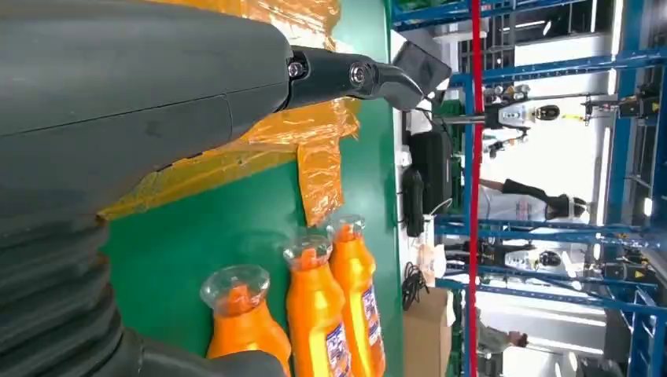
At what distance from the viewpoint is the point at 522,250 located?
11.571 feet

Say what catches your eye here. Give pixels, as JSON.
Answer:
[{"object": "sheet", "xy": [315, 133]}]

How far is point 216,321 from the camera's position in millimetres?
306

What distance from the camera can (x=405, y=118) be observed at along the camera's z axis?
0.980m

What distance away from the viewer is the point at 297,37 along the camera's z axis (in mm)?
450

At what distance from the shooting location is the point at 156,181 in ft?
0.878
